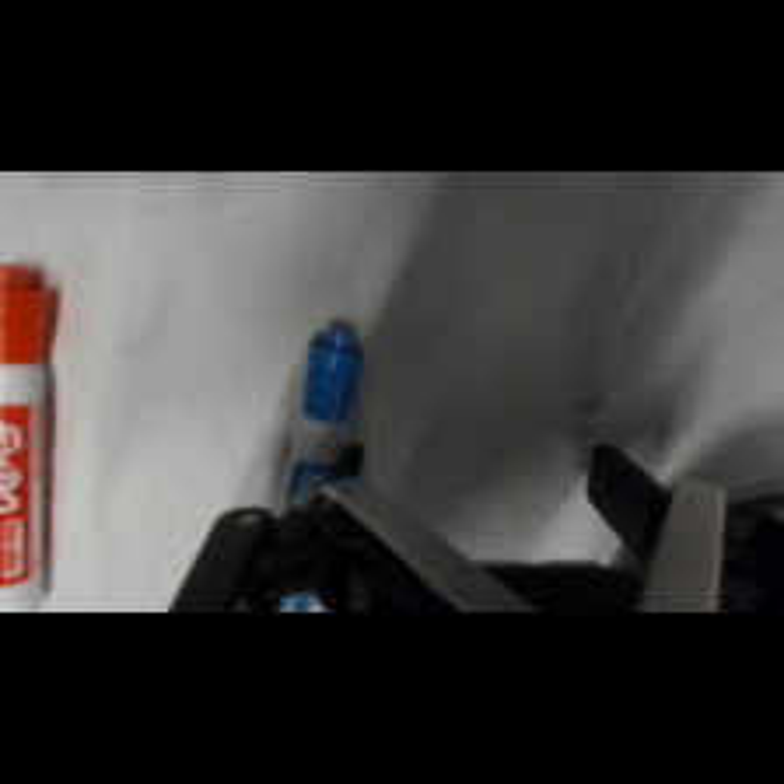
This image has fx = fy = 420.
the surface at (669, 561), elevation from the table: 9cm
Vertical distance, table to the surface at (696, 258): 0cm
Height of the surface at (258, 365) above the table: 0cm
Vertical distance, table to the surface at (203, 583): 8cm
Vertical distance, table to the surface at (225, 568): 8cm
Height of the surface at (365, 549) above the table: 7cm
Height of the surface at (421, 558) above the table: 8cm
